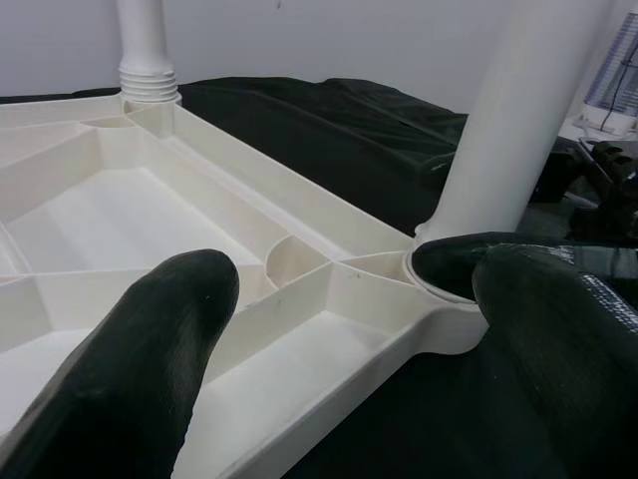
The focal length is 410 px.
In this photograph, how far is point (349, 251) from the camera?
0.850 feet

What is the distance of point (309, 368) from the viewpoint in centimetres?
18.5

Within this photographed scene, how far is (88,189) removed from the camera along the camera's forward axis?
0.977ft

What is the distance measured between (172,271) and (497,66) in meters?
0.16

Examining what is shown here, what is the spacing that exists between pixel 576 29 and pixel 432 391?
0.17 metres

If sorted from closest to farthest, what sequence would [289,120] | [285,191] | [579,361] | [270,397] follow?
1. [579,361]
2. [270,397]
3. [285,191]
4. [289,120]

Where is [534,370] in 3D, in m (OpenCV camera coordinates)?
(0.041, 0.026, 0.078)

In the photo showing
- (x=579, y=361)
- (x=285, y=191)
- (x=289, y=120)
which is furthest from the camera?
(x=289, y=120)

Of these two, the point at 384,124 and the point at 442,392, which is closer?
the point at 442,392

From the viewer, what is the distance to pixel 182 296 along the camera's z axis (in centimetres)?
7.3

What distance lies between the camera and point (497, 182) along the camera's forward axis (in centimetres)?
18.5

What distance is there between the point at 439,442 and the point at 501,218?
108 mm

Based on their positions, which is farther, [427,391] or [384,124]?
[384,124]

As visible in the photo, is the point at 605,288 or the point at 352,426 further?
the point at 352,426

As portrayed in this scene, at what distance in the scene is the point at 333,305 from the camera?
214 mm

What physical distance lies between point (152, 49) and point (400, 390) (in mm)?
325

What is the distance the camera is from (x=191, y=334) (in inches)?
2.83

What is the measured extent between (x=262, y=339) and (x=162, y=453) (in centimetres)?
12.4

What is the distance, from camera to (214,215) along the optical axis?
283 millimetres

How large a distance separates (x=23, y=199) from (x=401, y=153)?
0.34 meters

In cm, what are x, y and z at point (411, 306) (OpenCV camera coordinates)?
(4.3, 3.3, 19.7)

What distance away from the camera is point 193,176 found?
0.30 meters

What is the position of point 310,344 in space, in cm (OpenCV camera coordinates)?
(-0.6, 5.2, 19.7)
